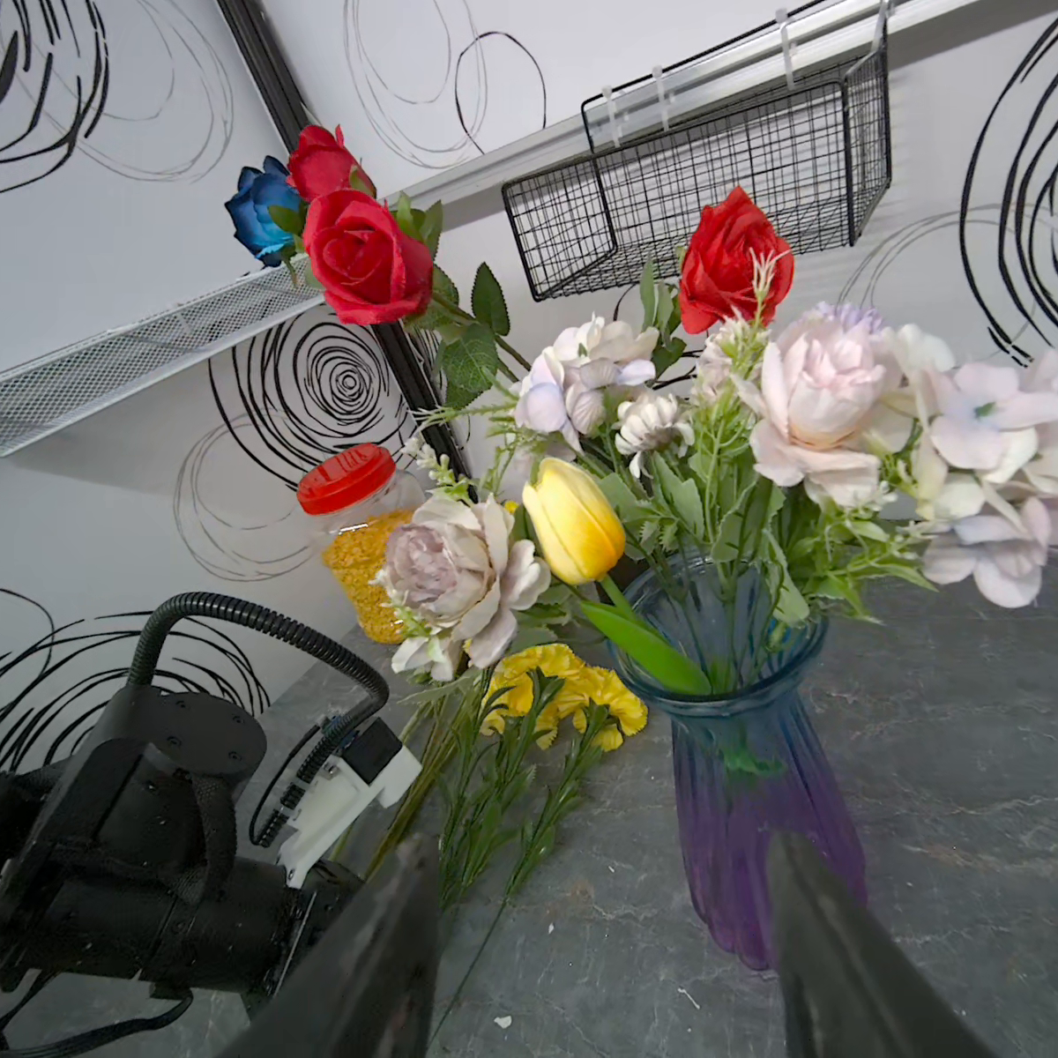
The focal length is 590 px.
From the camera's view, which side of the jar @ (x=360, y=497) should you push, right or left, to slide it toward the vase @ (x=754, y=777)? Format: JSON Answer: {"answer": "left"}
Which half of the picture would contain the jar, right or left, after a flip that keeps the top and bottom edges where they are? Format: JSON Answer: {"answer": "right"}
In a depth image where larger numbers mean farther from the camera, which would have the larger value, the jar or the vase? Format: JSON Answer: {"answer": "the jar"}
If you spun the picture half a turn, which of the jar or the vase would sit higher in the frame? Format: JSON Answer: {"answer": "the vase"}
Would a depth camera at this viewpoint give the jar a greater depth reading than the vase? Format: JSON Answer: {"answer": "yes"}
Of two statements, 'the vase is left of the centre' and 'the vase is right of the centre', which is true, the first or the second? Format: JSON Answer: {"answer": "the second"}
